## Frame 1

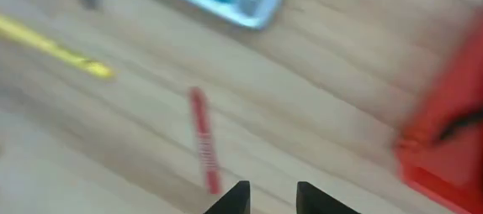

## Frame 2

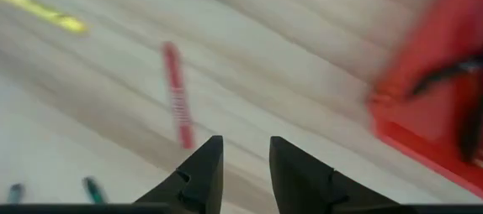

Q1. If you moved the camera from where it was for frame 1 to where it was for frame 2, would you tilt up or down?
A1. down

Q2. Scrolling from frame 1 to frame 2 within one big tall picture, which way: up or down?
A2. down

